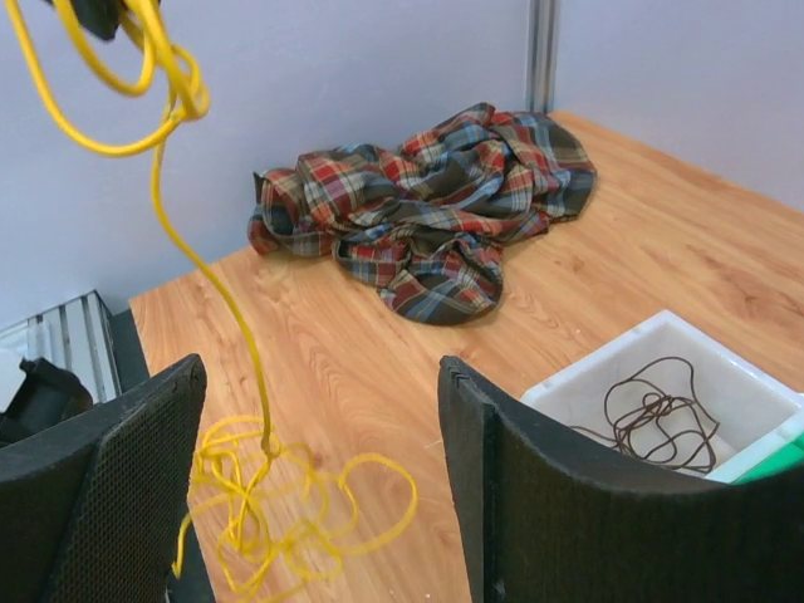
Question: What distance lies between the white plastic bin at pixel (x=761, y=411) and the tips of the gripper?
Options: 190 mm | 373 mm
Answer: 373 mm

